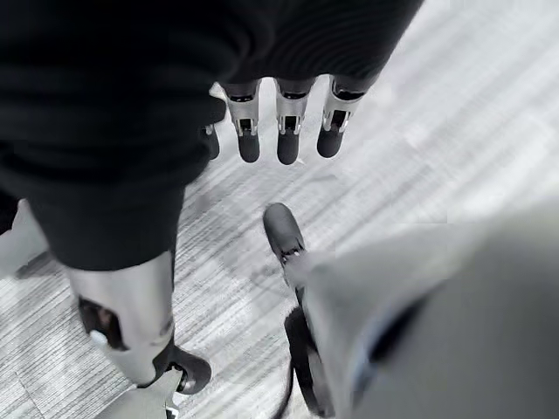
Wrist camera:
Say how far the point at column 256, row 36 is from the point at column 547, row 349. I need it in millimetres.
113 mm
Give me the direct distance from the point at column 153, row 317 to the point at column 339, row 22. I need it in millimetres.
126 mm
Less than 100 mm from the camera: is that where the point at column 256, row 36 is?
yep
Straight-line distance, the point at column 471, row 17 to the point at column 541, row 286, in millimetres?
759 mm
Work out how far the point at column 471, row 17 is from the camera's viewpoint. I need it in millimetres.
587 mm
Could you estimate how far the point at column 155, row 82 is from the camera, in millimetres?
50 mm
